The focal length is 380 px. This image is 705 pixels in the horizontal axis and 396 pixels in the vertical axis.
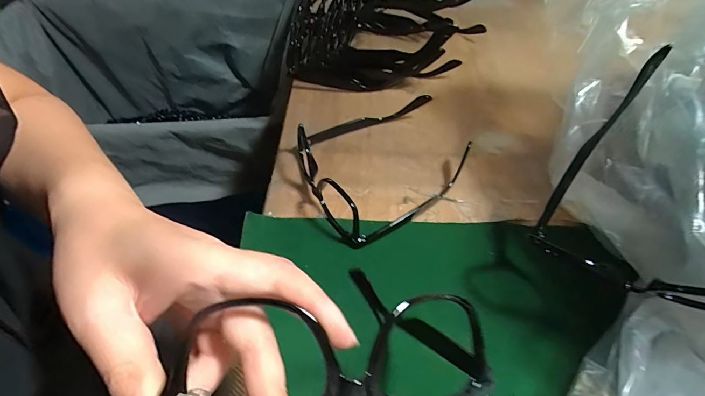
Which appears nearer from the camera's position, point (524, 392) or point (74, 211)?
point (74, 211)

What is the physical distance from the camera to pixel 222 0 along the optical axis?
2.796 feet

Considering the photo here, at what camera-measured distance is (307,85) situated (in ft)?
1.557

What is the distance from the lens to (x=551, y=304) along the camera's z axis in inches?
11.15

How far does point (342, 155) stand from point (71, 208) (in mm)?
261

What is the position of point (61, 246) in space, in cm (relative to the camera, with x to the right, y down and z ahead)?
(-12.3, 2.0, 16.0)

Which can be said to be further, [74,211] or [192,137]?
[192,137]

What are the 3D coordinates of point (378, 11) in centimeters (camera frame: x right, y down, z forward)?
(3.9, -27.8, 56.2)

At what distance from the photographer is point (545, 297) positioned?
0.287m

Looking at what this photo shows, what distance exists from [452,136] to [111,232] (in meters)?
0.341

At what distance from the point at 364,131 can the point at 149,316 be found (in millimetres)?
313

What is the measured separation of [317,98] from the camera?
47.8 centimetres

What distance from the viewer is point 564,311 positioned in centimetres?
27.8

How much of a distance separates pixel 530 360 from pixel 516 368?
1.3 centimetres

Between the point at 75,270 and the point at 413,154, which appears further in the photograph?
the point at 413,154

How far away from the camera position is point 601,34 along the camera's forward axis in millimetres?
287

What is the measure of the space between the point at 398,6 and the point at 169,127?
1.250 ft

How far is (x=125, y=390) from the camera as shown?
141 mm

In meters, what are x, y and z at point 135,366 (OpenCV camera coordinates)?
(-0.082, 0.064, 0.143)

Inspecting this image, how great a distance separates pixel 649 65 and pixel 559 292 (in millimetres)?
169

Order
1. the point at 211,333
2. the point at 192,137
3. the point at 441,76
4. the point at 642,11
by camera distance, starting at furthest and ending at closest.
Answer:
1. the point at 192,137
2. the point at 441,76
3. the point at 642,11
4. the point at 211,333

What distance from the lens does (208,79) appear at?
95.0 centimetres

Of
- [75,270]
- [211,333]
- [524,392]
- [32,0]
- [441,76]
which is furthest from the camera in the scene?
[32,0]
